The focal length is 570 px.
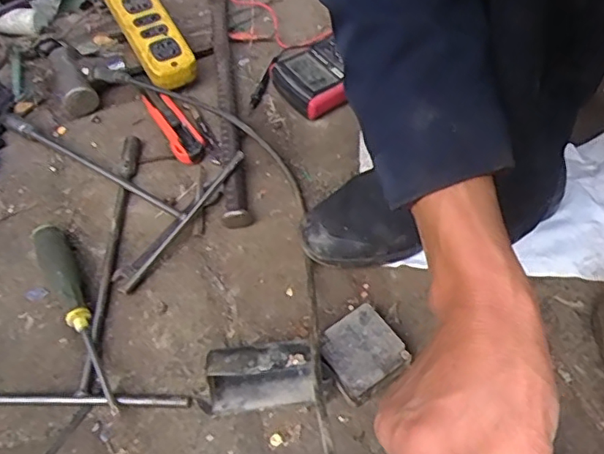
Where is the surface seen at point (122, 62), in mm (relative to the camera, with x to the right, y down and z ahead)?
(-225, -206, 711)

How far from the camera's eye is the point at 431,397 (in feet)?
0.86

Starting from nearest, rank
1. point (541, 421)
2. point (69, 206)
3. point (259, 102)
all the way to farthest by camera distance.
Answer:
point (541, 421) < point (69, 206) < point (259, 102)

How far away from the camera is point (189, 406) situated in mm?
479

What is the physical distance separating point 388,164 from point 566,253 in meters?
0.32

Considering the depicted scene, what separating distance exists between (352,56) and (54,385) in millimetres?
393

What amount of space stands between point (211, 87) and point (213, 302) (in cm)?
31.1

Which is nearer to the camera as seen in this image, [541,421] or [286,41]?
[541,421]

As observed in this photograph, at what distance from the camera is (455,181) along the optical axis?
0.29 metres

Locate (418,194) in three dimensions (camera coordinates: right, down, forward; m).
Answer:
(0.063, -0.017, 0.304)

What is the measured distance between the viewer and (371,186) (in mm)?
545

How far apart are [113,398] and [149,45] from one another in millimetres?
418

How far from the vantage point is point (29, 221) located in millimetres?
619

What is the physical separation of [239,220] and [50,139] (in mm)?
282

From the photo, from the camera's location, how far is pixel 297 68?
2.230 ft

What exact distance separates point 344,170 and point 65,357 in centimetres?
33.5

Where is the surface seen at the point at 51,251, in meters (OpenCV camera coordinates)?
(-0.240, 0.023, 0.543)

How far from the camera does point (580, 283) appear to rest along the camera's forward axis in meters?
0.53

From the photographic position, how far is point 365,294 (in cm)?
53.5

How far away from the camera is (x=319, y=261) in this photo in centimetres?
54.3

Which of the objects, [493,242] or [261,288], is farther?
[261,288]

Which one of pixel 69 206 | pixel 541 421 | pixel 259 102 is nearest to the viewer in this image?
pixel 541 421

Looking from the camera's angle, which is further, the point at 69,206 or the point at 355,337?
the point at 69,206
